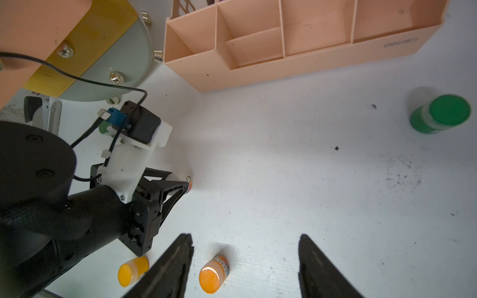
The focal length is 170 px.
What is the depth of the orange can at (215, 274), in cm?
22.4
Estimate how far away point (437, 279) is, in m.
0.180
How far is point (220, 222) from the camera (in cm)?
27.0
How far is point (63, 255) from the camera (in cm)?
13.4
